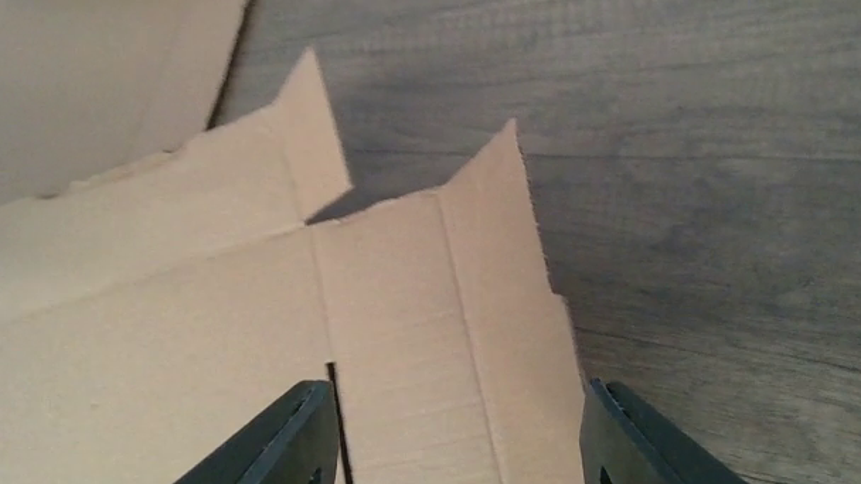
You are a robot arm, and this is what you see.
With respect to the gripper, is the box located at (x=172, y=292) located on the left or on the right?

left

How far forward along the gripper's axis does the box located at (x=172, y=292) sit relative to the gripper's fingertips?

around 154 mm

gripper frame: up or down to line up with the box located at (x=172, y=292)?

down

